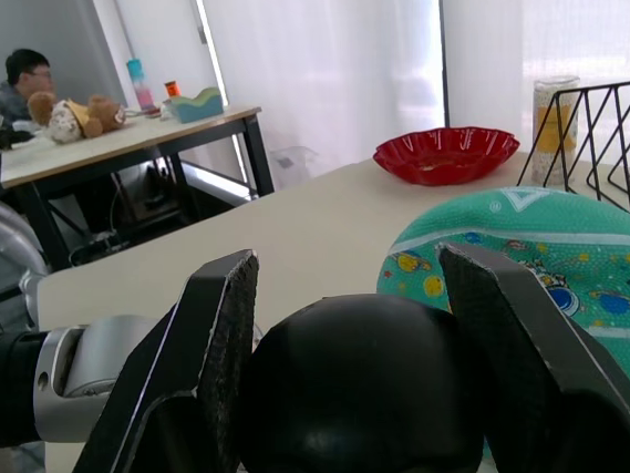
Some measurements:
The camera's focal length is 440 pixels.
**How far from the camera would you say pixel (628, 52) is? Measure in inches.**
26 inches.

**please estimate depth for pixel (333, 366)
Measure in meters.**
0.07 meters.

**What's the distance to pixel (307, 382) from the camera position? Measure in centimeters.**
7 centimeters.

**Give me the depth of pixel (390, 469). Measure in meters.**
0.06 meters.

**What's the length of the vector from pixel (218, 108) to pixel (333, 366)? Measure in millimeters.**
1501 millimeters.

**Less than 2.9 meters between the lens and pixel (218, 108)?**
Yep.

